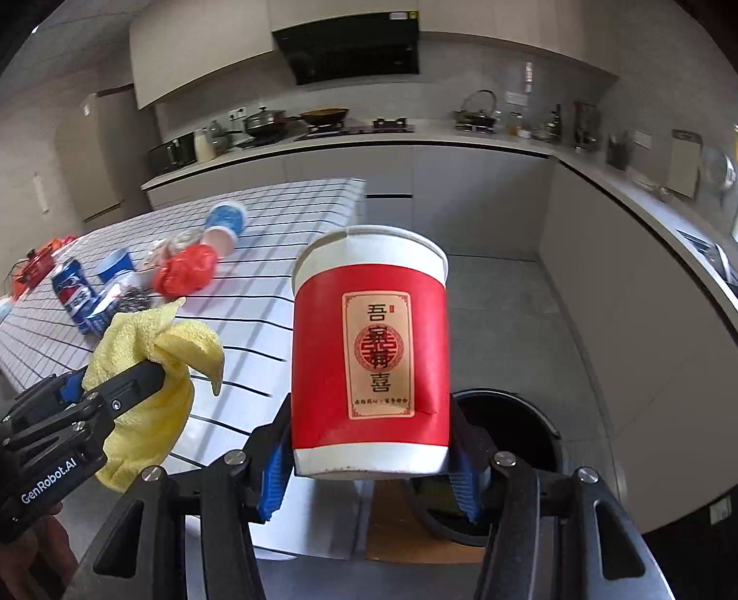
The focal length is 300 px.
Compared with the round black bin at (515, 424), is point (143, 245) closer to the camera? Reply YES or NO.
NO.
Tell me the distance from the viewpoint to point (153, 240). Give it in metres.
0.507 meters.
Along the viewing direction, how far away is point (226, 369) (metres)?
0.230 meters.
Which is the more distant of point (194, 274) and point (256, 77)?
Point (256, 77).
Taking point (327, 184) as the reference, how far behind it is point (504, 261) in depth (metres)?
1.178 meters.
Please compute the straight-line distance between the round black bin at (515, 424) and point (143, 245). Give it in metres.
0.792 meters.
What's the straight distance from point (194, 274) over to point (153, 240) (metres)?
0.344 meters.
